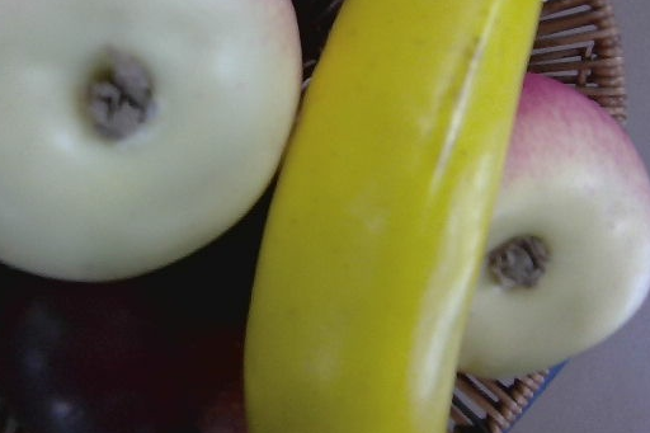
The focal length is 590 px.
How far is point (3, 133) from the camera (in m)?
0.088
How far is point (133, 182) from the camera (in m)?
0.094
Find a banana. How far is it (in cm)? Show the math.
Pixel: (384, 201)
Edges: (299, 114), (503, 159)
Apparent size = √((503 − 299)² + (159 − 114)²) = 209 px
True size ≈ 3.7 cm
Depth = focal length × true size ÷ apparent size = 590 × 3.7 ÷ 209 = 10.4 cm
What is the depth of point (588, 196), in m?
0.127
